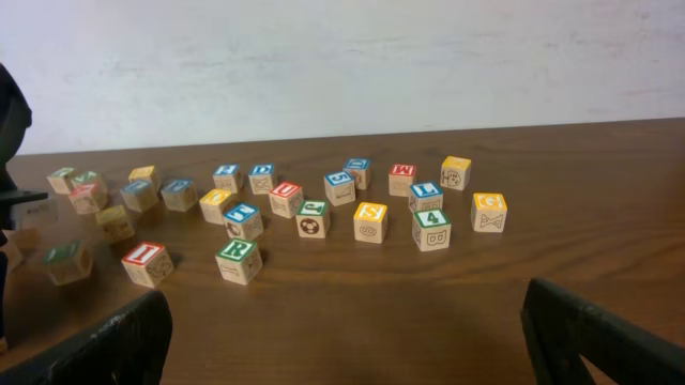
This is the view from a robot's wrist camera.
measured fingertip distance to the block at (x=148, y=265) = 29.7 centimeters
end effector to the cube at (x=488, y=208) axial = 24.6 centimeters
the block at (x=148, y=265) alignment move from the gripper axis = left 18.2 centimeters, then down 13.0 centimeters
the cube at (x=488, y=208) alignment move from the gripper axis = right 15.2 centimeters, then down 9.3 centimeters
